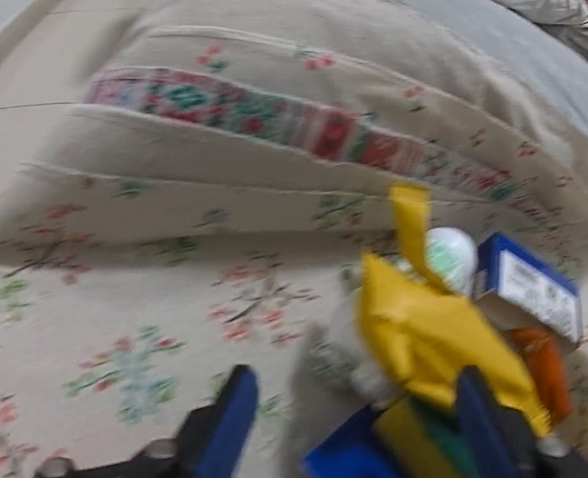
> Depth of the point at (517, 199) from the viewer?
About 9.8 in
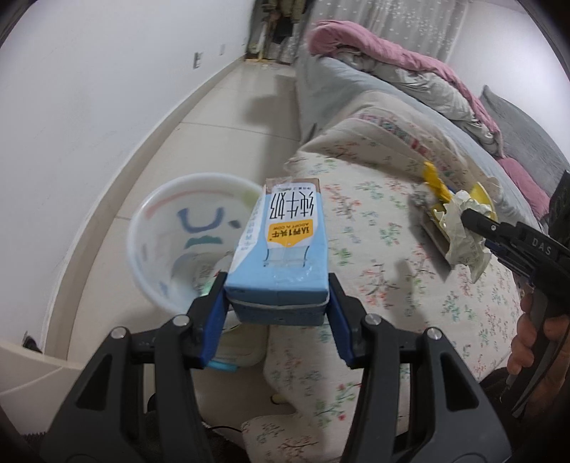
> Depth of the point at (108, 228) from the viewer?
About 19.5 in
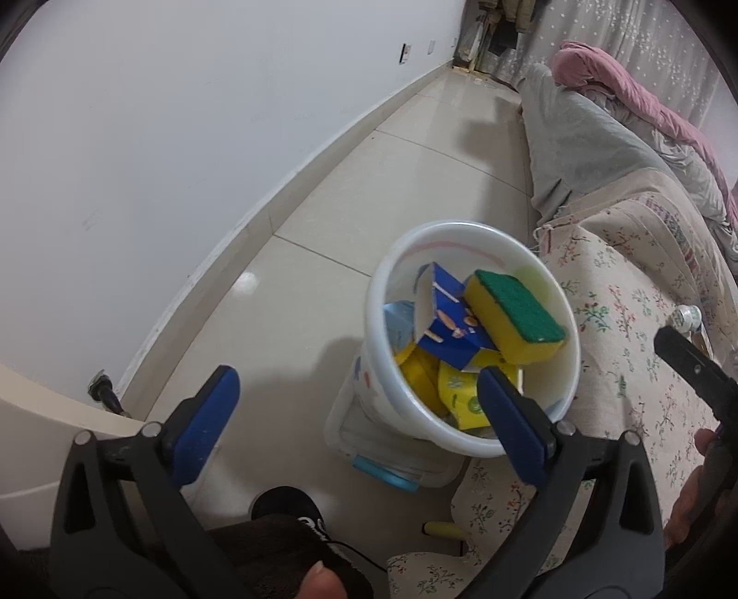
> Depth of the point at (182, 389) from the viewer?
About 15.9 in
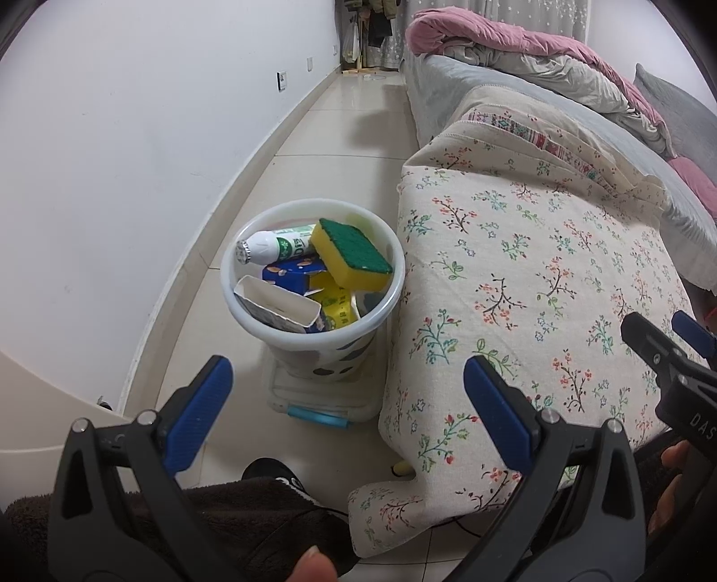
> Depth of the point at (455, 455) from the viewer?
About 5.9 in
